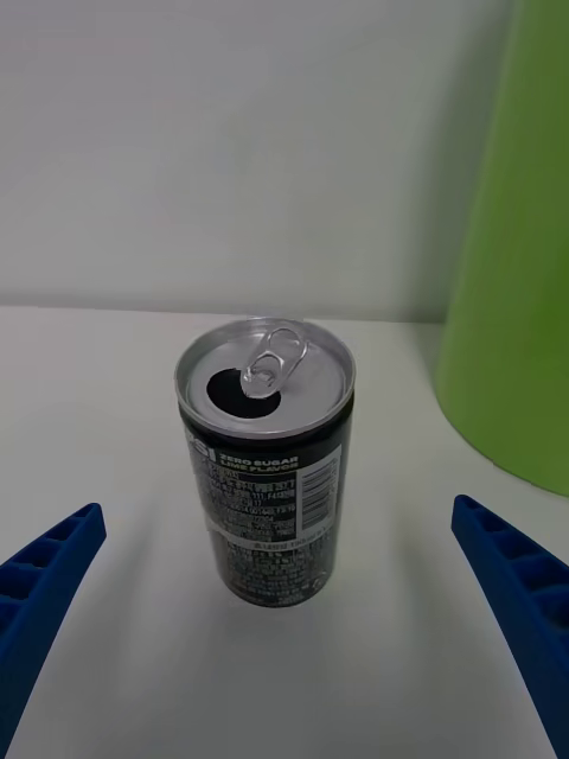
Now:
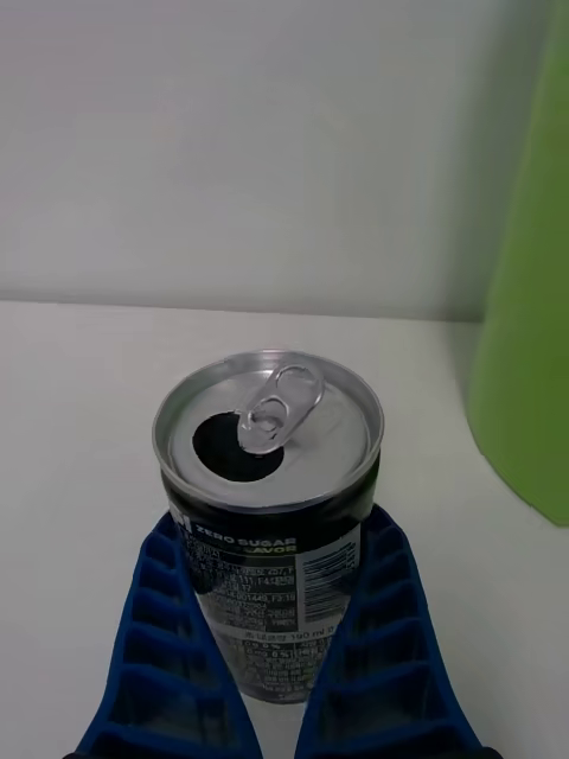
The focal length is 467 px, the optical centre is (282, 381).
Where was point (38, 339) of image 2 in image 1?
[35, 340]
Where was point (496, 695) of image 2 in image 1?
[482, 608]
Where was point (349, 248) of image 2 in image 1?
[331, 259]
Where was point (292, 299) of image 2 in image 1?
[278, 305]
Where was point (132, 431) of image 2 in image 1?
[140, 417]
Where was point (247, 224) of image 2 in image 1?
[240, 236]
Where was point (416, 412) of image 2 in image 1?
[396, 397]
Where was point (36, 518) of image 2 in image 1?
[57, 494]
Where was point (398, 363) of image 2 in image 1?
[377, 358]
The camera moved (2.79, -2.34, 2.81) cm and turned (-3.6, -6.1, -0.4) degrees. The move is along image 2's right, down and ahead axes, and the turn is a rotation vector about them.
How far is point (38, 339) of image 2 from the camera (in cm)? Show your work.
Match in image 1: (35, 340)
Lens distortion: small
With the camera's turn undone = (35, 340) rotated by (3.6, 6.1, 0.4) degrees = (94, 311)
Disparity in x = 94 - 38 = 56 px
Pixels from centre = 94 - 282 = -188 px
Depth = (focal length × move right - pixels from centre × move ahead) / disparity = (467 × 2.79 - (-188) × 2.81) / 56 = (1302.93 - (-528.28)) / 56 = 1831.21 / 56 = 32.7 cm
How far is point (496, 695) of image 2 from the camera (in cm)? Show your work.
Match in image 1: (482, 608)
Lens distortion: small
With the camera's turn undone = (482, 608) rotated by (3.6, 6.1, 0.4) degrees = (535, 585)
Disparity in y = 585 - 695 = -110 px
Pixels from centre = 585 - 381 = 204 px
Depth = (focal length × move down - pixels from centre × move ahead) / disparity = (467 × (-2.34) - 204 × 2.81) / (-110) = (-1092.78 - 573.24) / (-110) = -1666.02 / (-110) = 15.1 cm
